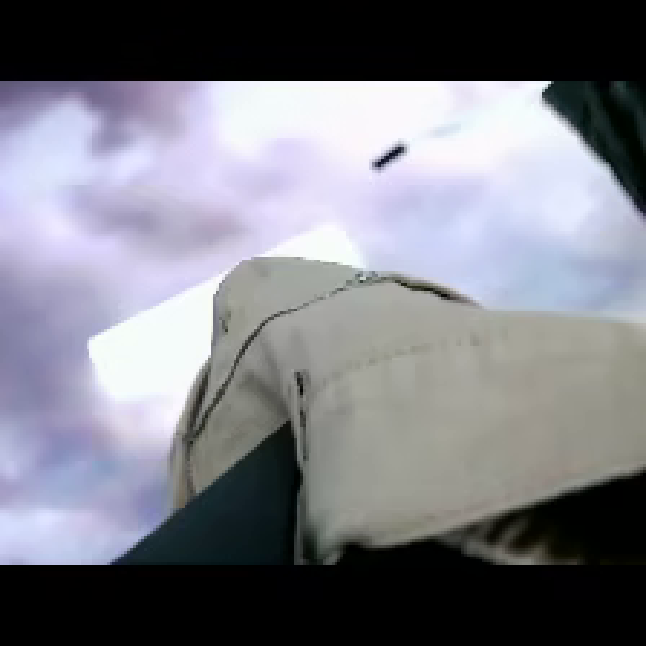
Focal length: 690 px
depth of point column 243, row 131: 22.7 inches
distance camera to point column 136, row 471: 18.3 inches
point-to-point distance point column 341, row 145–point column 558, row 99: 7.4 inches
